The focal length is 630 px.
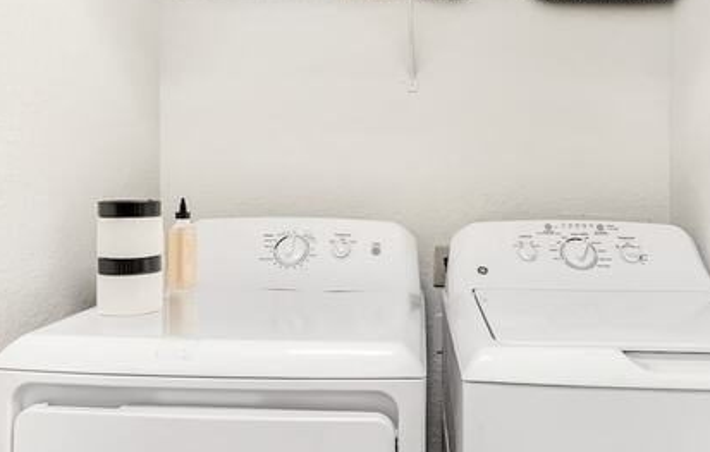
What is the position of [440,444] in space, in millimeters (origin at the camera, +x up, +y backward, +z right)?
(-633, -1832, 254)

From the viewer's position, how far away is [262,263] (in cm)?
154

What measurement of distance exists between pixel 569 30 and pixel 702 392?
4.04 ft

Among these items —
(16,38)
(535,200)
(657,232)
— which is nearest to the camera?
(16,38)

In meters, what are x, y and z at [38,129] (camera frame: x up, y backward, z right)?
(0.19, -1.30, -0.62)

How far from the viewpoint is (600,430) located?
832 mm

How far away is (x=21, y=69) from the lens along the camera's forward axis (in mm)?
1243

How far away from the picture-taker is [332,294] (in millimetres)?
1445

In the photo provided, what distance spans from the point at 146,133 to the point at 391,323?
1.04 meters

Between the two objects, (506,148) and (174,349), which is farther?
(506,148)

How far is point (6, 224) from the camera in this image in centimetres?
121

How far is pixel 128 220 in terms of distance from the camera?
49.1 inches

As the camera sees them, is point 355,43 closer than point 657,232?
No

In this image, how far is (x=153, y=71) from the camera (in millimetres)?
1845

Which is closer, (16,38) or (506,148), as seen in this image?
(16,38)

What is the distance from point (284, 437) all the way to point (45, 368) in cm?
39

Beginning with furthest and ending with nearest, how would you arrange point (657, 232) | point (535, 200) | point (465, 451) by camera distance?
point (535, 200)
point (657, 232)
point (465, 451)

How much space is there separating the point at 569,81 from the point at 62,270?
1.39 meters

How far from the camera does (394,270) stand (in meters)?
1.52

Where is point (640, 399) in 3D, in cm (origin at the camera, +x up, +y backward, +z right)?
(-24, -83, 39)

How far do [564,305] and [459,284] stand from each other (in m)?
0.31

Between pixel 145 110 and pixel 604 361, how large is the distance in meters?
1.42

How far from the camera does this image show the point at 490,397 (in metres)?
0.85
